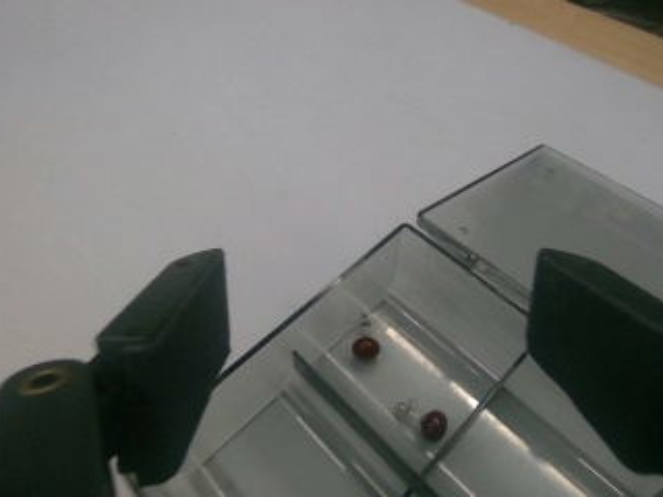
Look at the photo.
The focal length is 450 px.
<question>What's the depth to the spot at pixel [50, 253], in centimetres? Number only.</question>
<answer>22.1</answer>
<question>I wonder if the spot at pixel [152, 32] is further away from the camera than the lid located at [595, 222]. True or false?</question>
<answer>true</answer>
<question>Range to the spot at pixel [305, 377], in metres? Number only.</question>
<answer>0.175</answer>
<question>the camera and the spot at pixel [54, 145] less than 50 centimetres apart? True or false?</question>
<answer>true</answer>
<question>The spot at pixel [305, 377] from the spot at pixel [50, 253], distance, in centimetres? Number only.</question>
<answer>14.5</answer>
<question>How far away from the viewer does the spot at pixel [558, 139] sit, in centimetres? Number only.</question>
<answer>25.6</answer>
